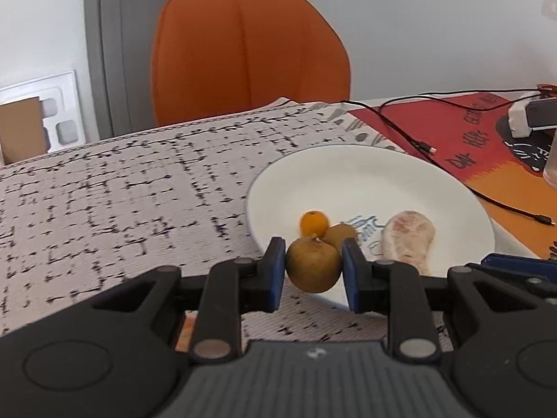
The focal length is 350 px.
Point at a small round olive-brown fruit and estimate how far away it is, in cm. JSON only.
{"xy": [312, 264], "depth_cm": 13.2}
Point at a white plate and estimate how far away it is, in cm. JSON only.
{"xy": [359, 185], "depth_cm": 34.7}
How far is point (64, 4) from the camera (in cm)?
108.5
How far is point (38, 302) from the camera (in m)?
0.184
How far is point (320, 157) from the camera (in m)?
0.348
